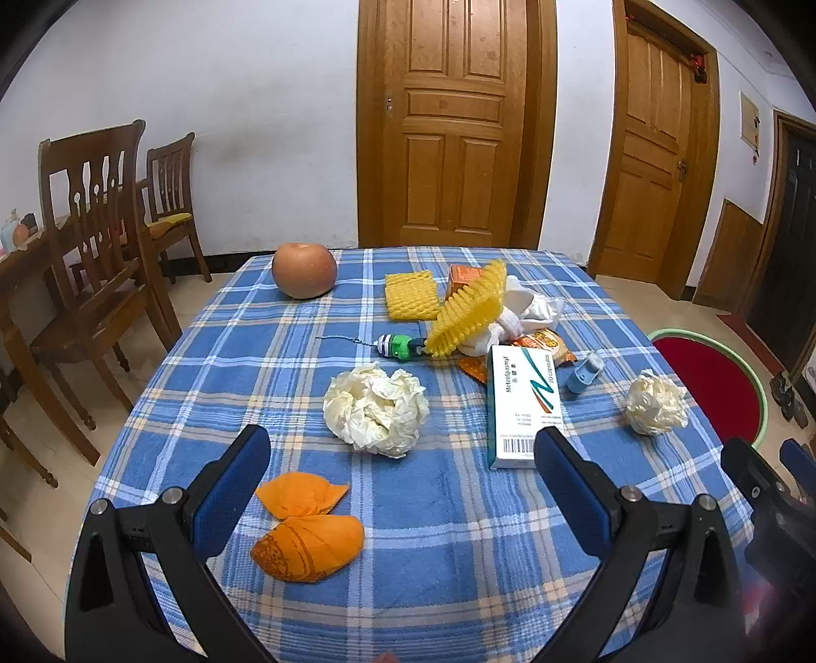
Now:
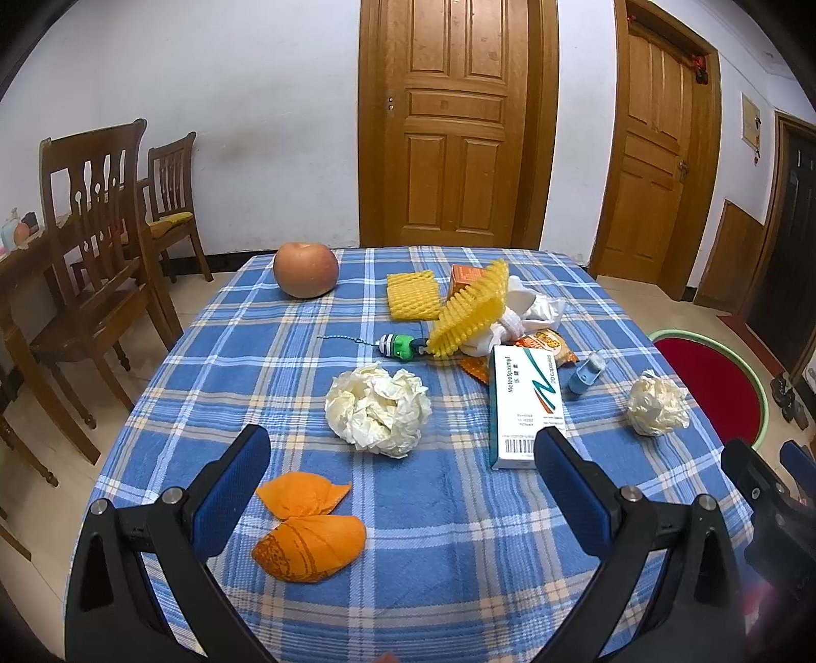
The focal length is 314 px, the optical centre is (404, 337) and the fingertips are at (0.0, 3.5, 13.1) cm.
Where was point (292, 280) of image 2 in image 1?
[291, 281]
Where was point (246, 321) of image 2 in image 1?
[245, 321]
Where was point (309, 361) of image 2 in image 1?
[308, 361]
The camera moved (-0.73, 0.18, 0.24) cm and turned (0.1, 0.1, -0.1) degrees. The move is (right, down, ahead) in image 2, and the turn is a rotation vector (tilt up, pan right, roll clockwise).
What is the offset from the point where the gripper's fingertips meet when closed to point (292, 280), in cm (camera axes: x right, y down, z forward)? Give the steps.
Same point in image 1: (291, 281)
Lens distortion: small
With the camera's turn undone = (291, 281) rotated by (-0.1, -0.1, 0.1) degrees = (291, 281)
Disparity in x = 291 - 292 = -1 px, too small to triangulate
Depth by eye ≈ 32.4 cm
Right of the camera ≈ -12.2 cm
Down from the camera ≈ -6.2 cm
Offset = (right, down, depth) - fingertips = (-12.2, -6.2, 32.4) - (0.0, 3.5, 13.1) = (-12.2, -9.7, 19.3) cm
Between the fingers? no
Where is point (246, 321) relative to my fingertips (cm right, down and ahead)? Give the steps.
Same point in image 1: (245, 321)
Lens distortion: small
With the camera's turn undone = (245, 321) rotated by (-0.1, -0.1, 0.1) degrees = (244, 321)
Disparity in x = 244 - 246 = -2 px, too small to triangulate
Depth by eye ≈ 31.6 cm
Right of the camera ≈ -17.4 cm
Down from the camera ≈ -1.8 cm
Offset = (right, down, depth) - fingertips = (-17.4, -1.8, 31.6) - (0.0, 3.5, 13.1) = (-17.4, -5.3, 18.5) cm
Between the fingers? no
